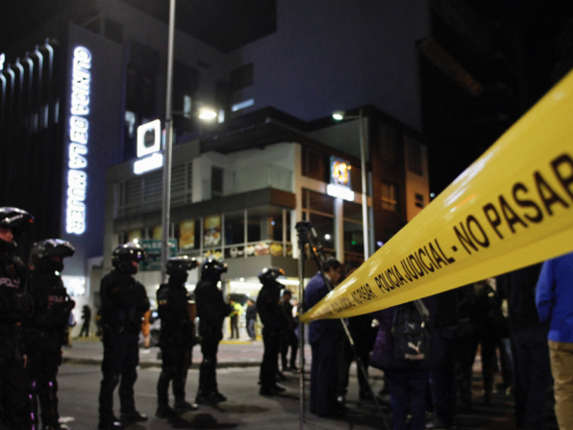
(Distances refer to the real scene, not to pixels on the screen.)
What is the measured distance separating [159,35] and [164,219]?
1377 inches

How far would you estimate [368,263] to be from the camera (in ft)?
7.84

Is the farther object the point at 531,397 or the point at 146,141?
the point at 146,141

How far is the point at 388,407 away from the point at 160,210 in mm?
24849

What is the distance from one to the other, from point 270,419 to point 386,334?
2.73 meters

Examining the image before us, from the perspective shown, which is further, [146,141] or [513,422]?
[146,141]

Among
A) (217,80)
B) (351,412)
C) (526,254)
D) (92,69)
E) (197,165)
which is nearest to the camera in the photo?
(526,254)

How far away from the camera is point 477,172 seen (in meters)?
1.22

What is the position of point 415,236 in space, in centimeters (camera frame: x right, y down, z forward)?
(42, 7, 161)

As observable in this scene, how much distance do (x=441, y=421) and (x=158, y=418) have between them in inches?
136

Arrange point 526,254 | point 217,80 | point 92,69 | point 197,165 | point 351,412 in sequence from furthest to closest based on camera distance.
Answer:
point 217,80 → point 92,69 → point 197,165 → point 351,412 → point 526,254

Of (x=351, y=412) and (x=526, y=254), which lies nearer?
(x=526, y=254)

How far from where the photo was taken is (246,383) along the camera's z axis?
9.73 meters

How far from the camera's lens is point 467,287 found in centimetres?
690

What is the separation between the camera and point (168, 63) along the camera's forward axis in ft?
54.3

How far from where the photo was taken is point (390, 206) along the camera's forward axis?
32.3m

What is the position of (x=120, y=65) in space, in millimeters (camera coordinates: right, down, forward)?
(-13076, -11781, 40564)

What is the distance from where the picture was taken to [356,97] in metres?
35.4

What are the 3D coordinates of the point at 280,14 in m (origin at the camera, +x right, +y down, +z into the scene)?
(-0.49, -16.34, 41.29)

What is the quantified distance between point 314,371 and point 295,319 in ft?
19.1

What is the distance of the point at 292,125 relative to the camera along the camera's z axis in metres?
32.1

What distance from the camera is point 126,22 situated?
138 feet

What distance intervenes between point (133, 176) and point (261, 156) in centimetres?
905
